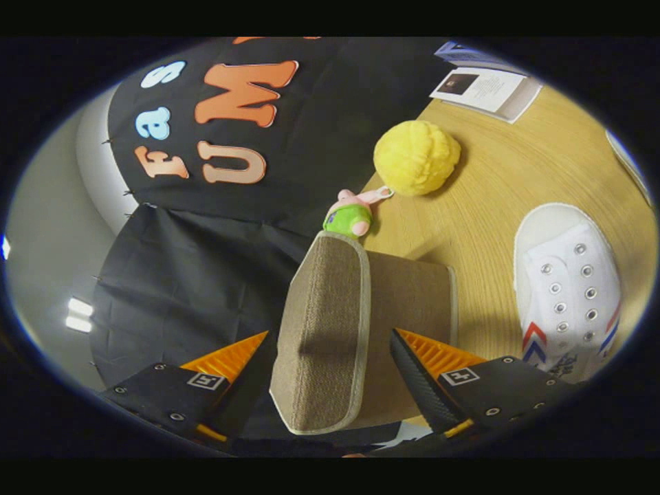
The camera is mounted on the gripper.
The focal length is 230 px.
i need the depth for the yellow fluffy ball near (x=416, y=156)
264mm

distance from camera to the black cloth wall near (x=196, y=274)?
925mm

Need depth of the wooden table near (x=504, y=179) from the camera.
183mm

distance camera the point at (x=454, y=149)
258mm

